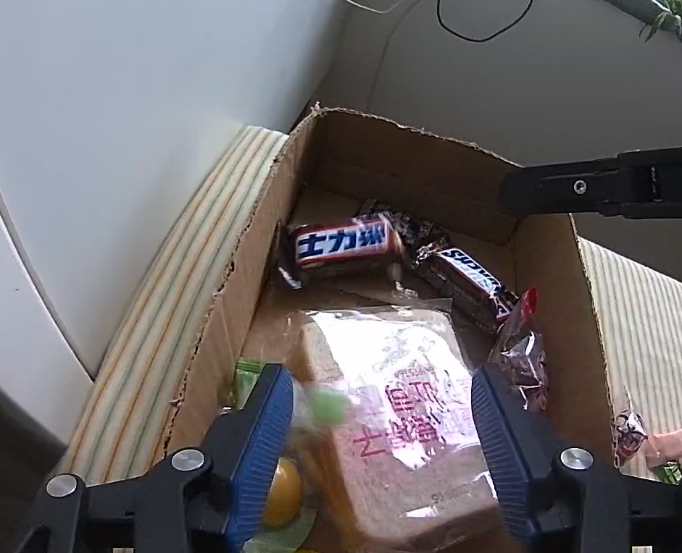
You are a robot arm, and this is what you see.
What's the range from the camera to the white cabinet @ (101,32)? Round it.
I'd estimate 12 centimeters.
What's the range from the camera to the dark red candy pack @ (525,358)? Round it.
I'd estimate 20 centimeters.
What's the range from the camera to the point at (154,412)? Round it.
I'd estimate 19 centimeters.
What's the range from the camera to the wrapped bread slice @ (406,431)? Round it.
I'd estimate 17 centimeters.
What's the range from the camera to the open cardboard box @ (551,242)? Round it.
I'd estimate 26 centimeters.
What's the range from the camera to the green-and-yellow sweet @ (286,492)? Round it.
I'd estimate 16 centimeters.
